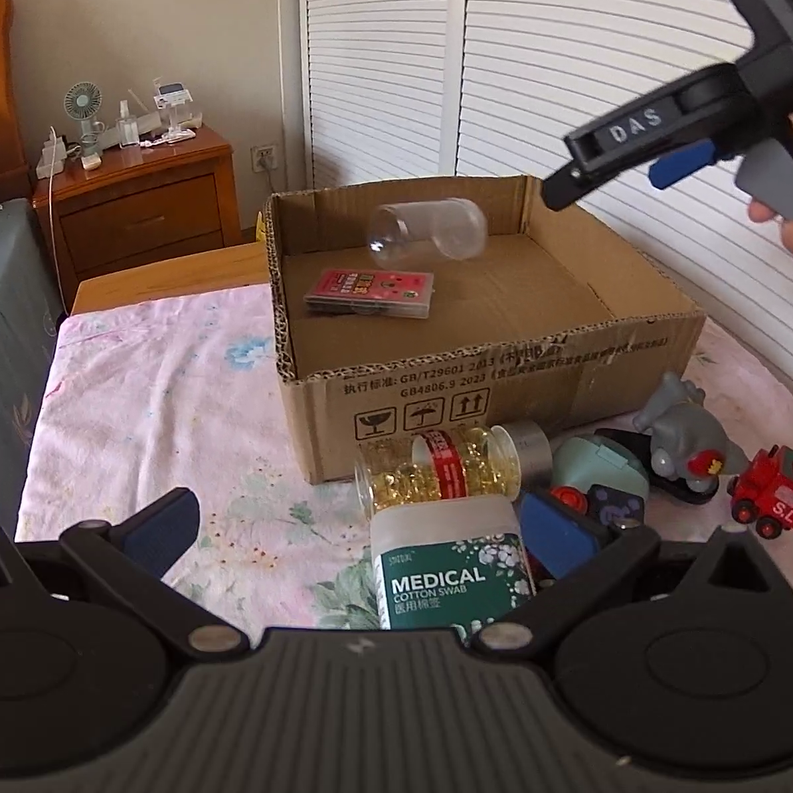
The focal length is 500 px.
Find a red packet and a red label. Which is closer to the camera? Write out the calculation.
Red packet: at (341, 290), depth ≈ 35.2 cm
Red label: at (441, 446), depth ≈ 22.4 cm
Compare the depths: 22.4 < 35.2
Answer: red label
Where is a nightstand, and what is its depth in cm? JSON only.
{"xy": [157, 204], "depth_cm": 101.4}
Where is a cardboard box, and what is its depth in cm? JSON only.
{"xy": [574, 333], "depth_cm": 22.9}
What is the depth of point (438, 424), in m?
0.248
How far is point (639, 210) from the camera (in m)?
0.535
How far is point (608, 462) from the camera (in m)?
0.239
